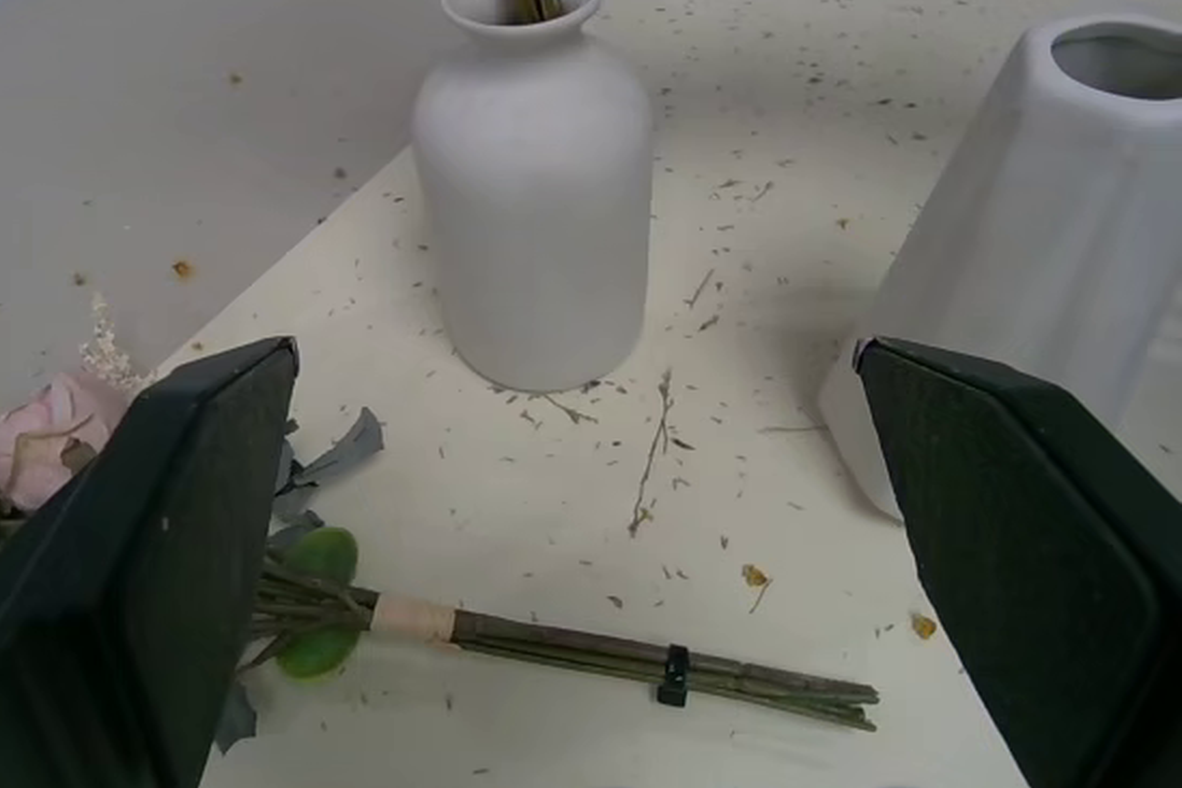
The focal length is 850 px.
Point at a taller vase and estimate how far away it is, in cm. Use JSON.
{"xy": [532, 119], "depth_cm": 22.9}
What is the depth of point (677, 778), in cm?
21.9
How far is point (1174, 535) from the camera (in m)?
0.062
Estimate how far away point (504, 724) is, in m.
0.233
